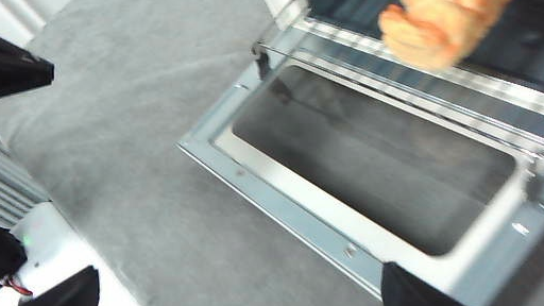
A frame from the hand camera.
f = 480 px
| forward gap from fingertips along the tool axis to the bread at <455, 0> | 21 centimetres |
| sideways alignment to the bread at <455, 0> | Right by 13 centimetres |
| sideways offset of the oven at <384, 159> from fingertips | Right by 12 centimetres |
| the oven at <384, 159> depth | 40 centimetres |
| Image-frame vertical shift to point the jaws at the bread at <455, 0> | Up |
